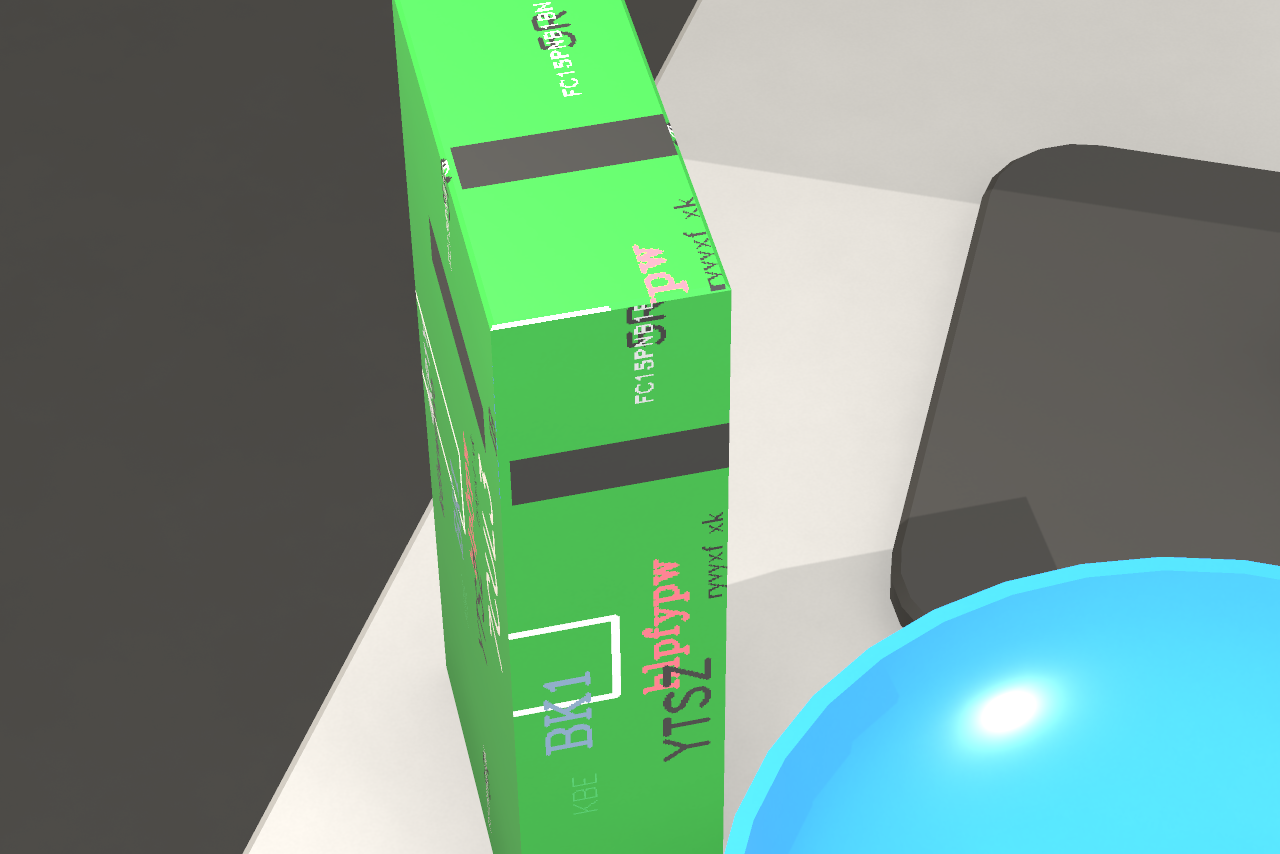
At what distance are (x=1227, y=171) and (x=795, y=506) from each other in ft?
0.488

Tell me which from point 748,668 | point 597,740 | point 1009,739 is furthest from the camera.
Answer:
point 748,668

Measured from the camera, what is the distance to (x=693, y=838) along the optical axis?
0.606 metres

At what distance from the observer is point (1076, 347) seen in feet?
2.443

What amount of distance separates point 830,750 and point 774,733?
16.9cm

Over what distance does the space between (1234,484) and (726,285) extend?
24.2 cm

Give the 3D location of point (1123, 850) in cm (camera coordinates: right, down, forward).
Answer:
(7.9, 6.9, 52.4)

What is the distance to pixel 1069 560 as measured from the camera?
0.699m

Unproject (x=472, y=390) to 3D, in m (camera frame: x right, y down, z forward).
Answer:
(-0.028, -0.006, 0.541)

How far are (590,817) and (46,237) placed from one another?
138.5 centimetres

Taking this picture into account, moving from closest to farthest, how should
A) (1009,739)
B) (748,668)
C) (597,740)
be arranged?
1. (1009,739)
2. (597,740)
3. (748,668)

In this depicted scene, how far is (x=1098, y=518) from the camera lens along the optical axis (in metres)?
0.707

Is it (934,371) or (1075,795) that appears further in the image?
(934,371)

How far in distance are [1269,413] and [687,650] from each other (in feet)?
0.707

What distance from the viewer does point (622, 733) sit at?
57.8cm

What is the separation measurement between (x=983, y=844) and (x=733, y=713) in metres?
0.166

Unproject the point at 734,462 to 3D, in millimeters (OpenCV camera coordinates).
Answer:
(22, 8, 734)

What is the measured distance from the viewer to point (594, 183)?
20.57 inches

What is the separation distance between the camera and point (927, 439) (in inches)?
28.55

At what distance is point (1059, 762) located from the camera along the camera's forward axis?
1.734 feet

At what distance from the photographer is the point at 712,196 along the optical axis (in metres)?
0.797

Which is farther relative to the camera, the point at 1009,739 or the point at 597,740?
the point at 597,740
